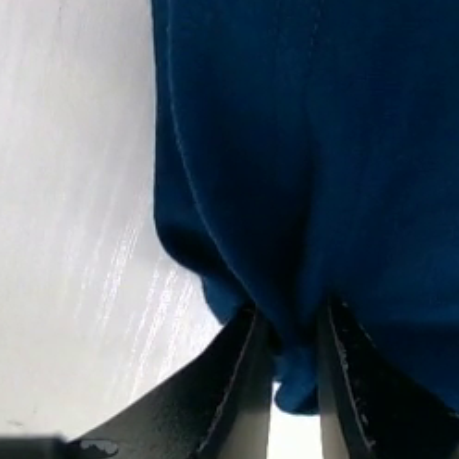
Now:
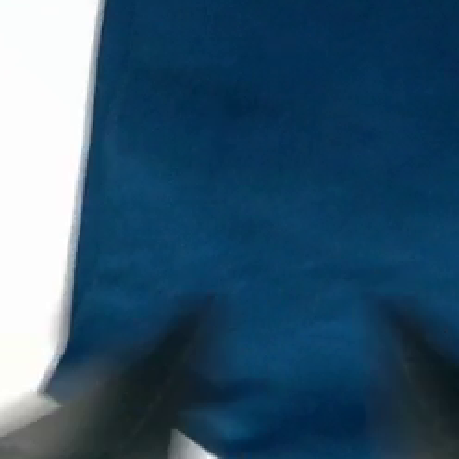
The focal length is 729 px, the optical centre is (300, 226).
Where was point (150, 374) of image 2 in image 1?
on the gripper
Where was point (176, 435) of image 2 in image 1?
on the gripper
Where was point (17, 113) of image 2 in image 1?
out of view
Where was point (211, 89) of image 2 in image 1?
out of view
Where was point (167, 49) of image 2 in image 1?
out of view
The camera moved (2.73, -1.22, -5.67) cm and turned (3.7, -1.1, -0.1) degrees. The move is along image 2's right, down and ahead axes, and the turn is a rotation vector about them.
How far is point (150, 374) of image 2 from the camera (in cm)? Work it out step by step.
Match in image 1: it moves with the camera, so can't triangulate
Estimated depth ~ 10.0 cm
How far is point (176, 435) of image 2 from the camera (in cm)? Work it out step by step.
Match in image 1: it moves with the camera, so can't triangulate
Estimated depth ~ 11.8 cm
